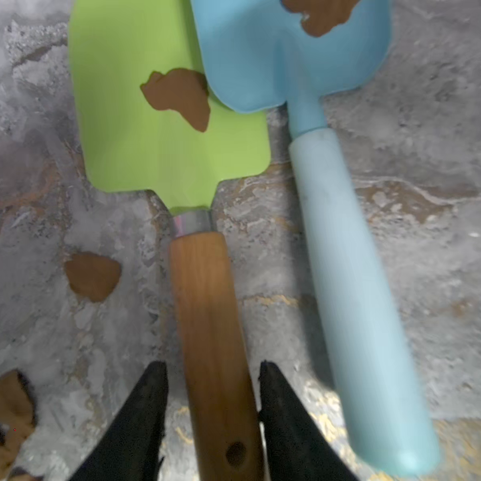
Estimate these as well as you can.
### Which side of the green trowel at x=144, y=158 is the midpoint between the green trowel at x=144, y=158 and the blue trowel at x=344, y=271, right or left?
right

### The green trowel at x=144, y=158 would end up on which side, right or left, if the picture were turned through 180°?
right

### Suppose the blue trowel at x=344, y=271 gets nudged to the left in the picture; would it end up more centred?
yes

